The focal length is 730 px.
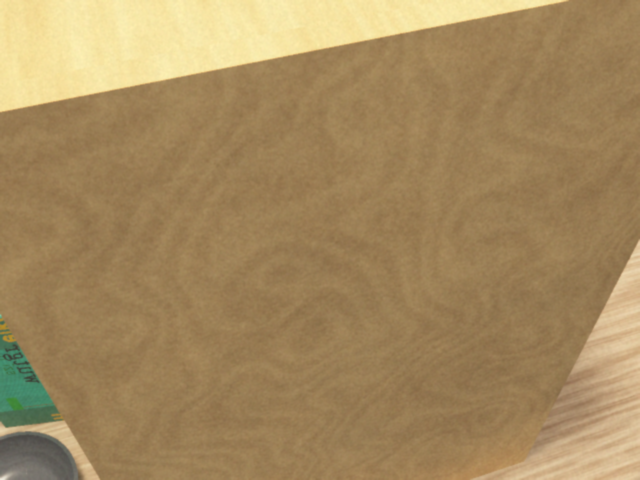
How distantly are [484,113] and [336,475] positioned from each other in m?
0.29

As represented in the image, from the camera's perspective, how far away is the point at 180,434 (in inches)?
14.46

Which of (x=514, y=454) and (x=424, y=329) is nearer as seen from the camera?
(x=424, y=329)

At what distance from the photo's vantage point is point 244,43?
219mm

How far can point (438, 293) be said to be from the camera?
13.54 inches

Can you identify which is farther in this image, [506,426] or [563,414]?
[563,414]

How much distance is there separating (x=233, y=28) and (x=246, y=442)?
9.70 inches

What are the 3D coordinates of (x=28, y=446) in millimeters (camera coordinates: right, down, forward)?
(-228, 161, 569)

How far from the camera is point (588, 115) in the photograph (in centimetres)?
28.0

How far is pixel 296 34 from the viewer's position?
222 millimetres

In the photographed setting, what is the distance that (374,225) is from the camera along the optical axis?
0.950 ft

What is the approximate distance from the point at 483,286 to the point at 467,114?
11.8 cm

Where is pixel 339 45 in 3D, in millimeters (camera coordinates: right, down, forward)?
(6, -58, 219)

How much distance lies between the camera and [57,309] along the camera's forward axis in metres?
0.27

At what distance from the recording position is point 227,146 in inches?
9.24

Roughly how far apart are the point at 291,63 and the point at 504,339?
241 millimetres

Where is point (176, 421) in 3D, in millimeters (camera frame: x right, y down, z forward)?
(-70, 89, 356)

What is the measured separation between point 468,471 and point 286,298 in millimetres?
313

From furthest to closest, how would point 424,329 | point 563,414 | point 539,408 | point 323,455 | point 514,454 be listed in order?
1. point 563,414
2. point 514,454
3. point 539,408
4. point 323,455
5. point 424,329

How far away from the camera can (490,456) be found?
1.777ft

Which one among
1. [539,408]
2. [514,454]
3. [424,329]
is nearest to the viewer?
[424,329]

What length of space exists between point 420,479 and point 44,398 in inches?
11.63

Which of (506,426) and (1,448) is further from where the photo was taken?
(1,448)
